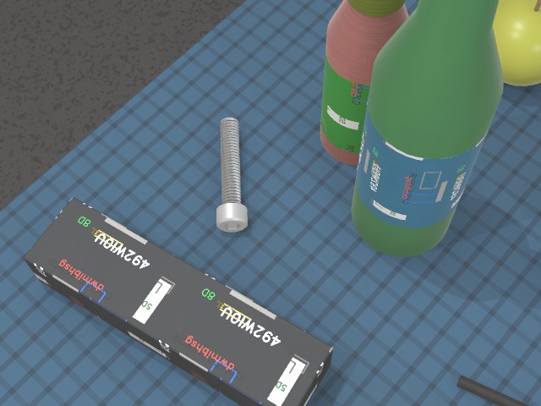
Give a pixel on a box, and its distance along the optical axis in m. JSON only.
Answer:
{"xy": [178, 310], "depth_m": 0.433}

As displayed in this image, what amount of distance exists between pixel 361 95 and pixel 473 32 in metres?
0.13

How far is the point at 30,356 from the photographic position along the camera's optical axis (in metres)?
0.46

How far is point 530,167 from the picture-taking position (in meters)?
0.51

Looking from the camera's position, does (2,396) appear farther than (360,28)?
Yes

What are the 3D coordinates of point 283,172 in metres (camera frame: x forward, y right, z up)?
(0.511, 0.008, 0.019)

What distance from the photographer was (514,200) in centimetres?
49.9

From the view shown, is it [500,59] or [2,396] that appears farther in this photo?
[500,59]

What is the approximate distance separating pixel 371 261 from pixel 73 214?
0.17 meters

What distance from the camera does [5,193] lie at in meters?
1.24

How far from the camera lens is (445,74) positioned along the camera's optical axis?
33.9 cm

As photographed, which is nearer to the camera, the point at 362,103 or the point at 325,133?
the point at 362,103

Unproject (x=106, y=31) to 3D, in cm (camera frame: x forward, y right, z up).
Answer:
(137.4, -27.6, 28.9)

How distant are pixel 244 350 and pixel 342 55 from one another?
16.2 cm

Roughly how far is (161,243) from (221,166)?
0.198ft

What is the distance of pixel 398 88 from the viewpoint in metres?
0.36

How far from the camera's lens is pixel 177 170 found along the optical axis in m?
0.51

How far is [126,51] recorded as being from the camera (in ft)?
4.44
